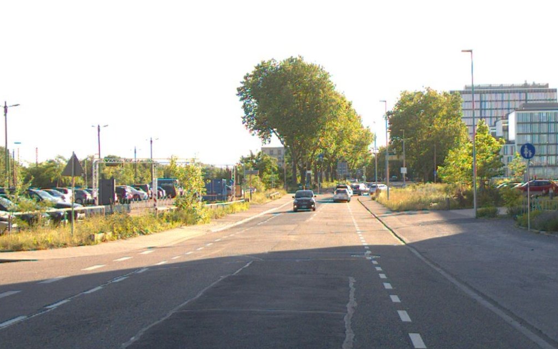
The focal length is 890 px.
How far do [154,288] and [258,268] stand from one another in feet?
12.3

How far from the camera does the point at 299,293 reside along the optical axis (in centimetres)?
1370

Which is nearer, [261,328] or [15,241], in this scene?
[261,328]

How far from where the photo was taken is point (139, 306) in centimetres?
1280

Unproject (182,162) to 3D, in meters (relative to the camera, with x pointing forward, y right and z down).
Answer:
(50.34, -5.34, -0.59)

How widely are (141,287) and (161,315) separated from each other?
14.6 ft

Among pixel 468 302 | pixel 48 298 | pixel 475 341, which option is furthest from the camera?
pixel 48 298

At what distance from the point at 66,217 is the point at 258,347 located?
29.2 m

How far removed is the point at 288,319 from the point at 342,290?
3.67m

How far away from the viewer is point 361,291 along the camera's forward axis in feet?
48.0

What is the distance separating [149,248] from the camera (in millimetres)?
28849

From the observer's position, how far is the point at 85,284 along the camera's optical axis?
56.6 ft

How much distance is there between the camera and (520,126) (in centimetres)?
3337

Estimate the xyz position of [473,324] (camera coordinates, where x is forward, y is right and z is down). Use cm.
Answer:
(1086, 241, 178)

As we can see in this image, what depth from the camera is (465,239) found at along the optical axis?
1221 inches

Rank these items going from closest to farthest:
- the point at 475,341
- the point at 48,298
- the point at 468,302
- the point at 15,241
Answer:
the point at 475,341 < the point at 468,302 < the point at 48,298 < the point at 15,241

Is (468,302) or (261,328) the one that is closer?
(261,328)

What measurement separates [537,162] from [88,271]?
1936 centimetres

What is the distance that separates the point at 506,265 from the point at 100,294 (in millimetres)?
9277

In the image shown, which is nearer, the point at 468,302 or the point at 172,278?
the point at 468,302

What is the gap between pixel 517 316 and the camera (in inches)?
459

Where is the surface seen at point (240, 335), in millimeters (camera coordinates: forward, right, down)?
(9516, -411, 1639)

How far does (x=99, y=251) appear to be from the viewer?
28052 mm
